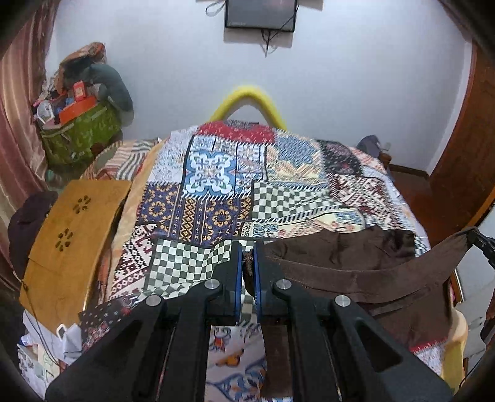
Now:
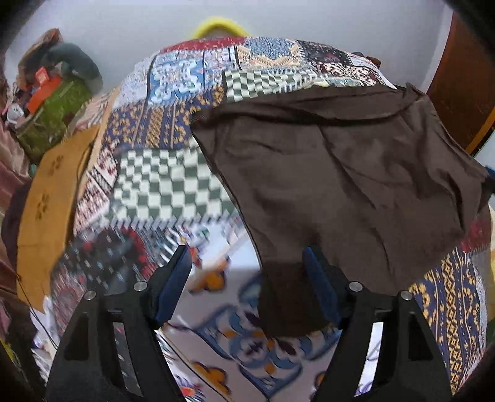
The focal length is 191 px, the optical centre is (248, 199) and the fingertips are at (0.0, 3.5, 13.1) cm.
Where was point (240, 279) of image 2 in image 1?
[248, 361]
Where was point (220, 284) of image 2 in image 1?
[235, 363]
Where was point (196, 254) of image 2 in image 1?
[221, 342]
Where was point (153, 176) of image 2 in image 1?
[184, 267]
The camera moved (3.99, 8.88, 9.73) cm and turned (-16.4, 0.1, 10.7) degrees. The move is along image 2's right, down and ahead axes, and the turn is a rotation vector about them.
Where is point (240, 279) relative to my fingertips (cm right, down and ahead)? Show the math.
Match in image 1: (248, 361)
Lens distortion: too large to triangulate
Depth ≈ 13.8 cm
Right of the camera ≈ -0.6 cm
Down from the camera ≈ 6.2 cm
From the fingertips = (right, down, depth) − fingertips = (-0.6, 6.2, 13.8) − (0.0, 3.5, 13.1) = (-0.6, 2.7, 0.7) cm
Between the fingers? no
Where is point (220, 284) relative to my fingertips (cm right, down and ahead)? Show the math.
Match in image 1: (235, 363)
Lens distortion: too large to triangulate
Depth ≈ 13.8 cm
Right of the camera ≈ -2.2 cm
Down from the camera ≈ 6.7 cm
From the fingertips = (right, down, depth) − fingertips = (-2.2, 6.7, 13.8) − (0.0, 3.5, 13.1) = (-2.2, 3.2, 0.7) cm
Between the fingers? no
